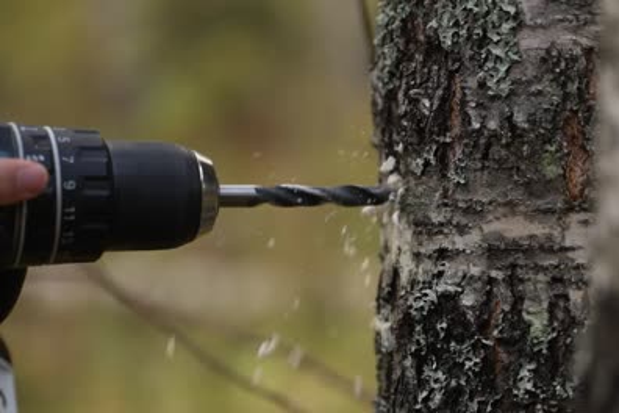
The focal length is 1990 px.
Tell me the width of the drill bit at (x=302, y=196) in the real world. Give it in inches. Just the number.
0.3
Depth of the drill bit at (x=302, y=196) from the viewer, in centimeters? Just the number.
81.9
